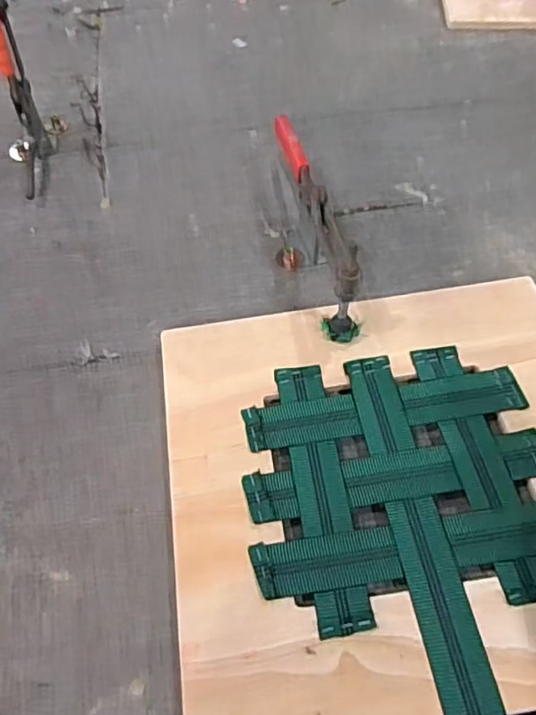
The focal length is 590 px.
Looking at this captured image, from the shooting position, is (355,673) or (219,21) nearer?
(355,673)

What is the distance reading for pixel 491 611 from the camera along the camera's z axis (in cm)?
48.7

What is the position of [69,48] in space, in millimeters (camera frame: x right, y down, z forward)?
(-321, -495, 940)

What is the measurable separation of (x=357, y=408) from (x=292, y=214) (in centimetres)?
28.9

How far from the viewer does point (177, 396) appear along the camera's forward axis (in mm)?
591

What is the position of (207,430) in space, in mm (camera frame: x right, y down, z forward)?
(-60, 72, 571)

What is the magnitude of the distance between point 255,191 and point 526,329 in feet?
1.22

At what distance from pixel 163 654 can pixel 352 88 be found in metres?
0.79

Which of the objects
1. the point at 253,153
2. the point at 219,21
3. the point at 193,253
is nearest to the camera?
the point at 193,253

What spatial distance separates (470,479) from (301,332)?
0.734 feet

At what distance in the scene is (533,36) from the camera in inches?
37.07

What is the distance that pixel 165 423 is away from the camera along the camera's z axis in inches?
23.06

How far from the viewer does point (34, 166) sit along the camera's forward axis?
789 mm

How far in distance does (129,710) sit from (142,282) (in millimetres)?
445

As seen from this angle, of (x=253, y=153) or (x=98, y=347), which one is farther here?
(x=253, y=153)

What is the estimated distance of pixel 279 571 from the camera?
497mm

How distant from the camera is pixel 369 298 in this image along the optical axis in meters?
0.67

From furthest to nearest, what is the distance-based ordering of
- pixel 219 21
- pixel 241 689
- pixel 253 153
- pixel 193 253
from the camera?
pixel 219 21
pixel 253 153
pixel 193 253
pixel 241 689

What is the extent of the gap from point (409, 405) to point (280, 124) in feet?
1.23

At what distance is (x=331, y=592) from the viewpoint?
0.50 meters

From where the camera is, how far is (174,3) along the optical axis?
1.02 metres

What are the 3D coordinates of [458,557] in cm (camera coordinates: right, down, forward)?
(16.3, 17.4, 51.0)
